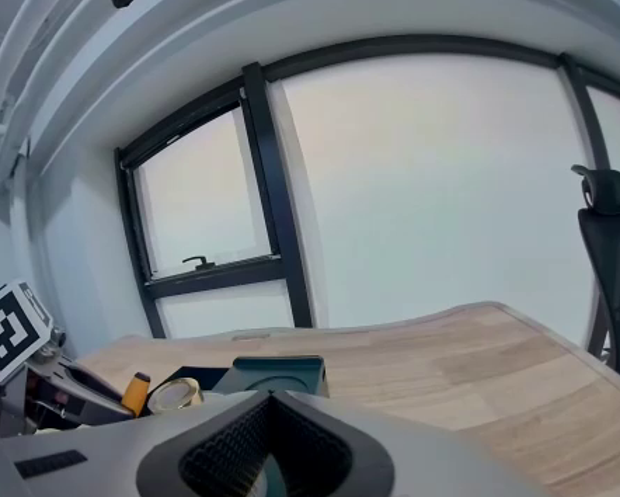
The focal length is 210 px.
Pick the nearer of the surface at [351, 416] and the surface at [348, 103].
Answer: surface at [351, 416]
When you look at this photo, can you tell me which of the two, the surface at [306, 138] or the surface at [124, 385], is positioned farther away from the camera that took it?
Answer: surface at [306, 138]
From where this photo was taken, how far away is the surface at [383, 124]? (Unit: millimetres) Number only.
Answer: 802
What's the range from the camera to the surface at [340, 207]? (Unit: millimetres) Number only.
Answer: 846
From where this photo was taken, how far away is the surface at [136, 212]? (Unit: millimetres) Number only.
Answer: 942
